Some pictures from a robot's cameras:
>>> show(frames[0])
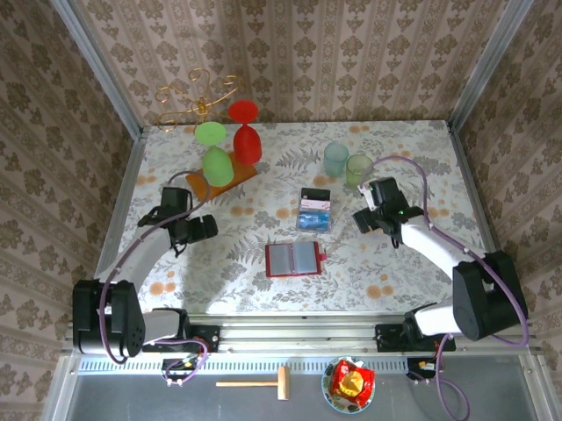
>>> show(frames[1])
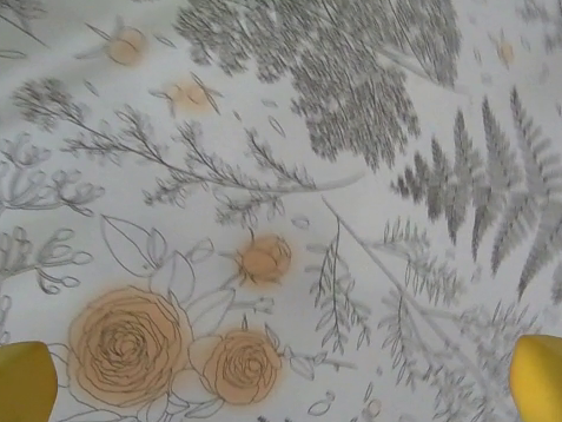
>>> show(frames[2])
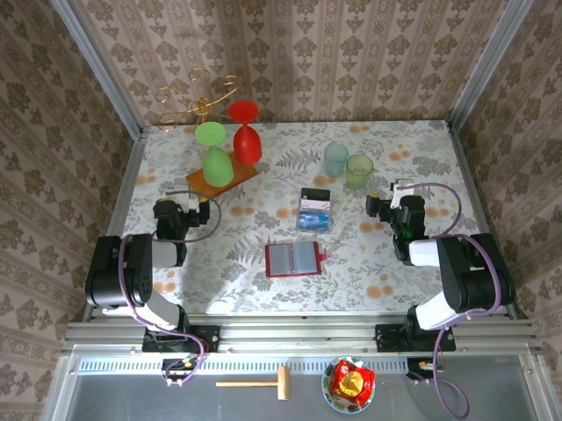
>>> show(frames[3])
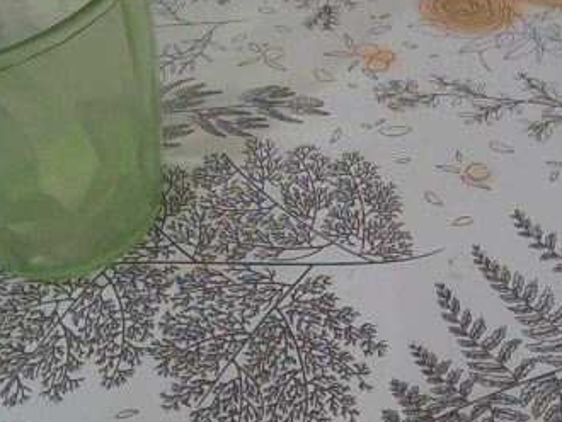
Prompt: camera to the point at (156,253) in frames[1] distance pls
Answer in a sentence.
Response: I'd say 162 millimeters.

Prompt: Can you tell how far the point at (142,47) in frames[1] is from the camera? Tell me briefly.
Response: Close to 166 millimeters.

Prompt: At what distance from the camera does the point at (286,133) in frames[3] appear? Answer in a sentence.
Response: I'd say 236 millimeters.

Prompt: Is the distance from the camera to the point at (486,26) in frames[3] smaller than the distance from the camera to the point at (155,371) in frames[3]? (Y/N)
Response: N

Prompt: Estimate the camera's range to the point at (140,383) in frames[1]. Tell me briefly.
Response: 157 millimeters.

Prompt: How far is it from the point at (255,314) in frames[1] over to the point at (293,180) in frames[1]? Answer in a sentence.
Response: I get 53 millimeters.

